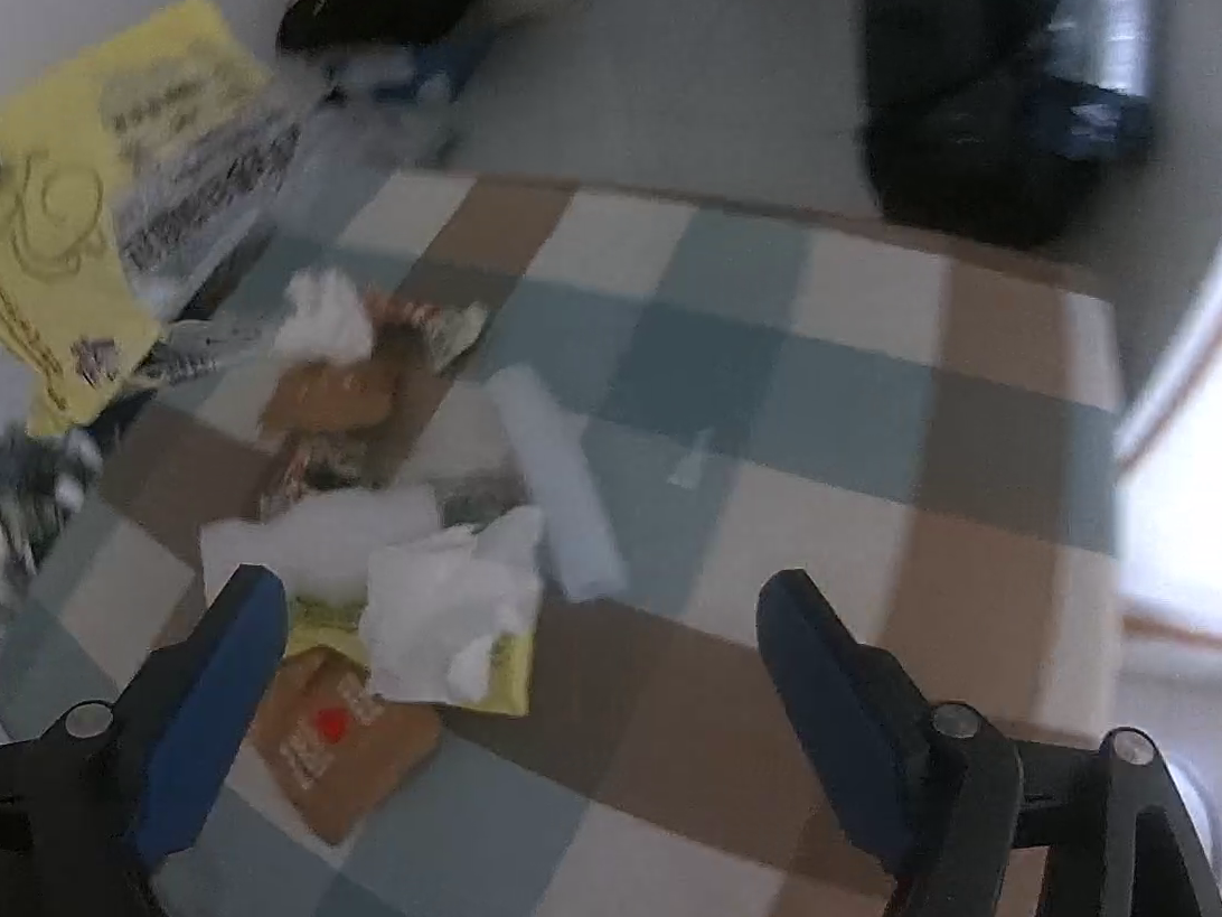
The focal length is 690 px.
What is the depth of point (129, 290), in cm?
17.4
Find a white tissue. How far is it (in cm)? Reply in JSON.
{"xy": [449, 593], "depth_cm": 19.6}
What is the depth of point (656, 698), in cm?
19.6
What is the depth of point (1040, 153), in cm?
30.5
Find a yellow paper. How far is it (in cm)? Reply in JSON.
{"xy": [33, 261], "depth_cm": 15.8}
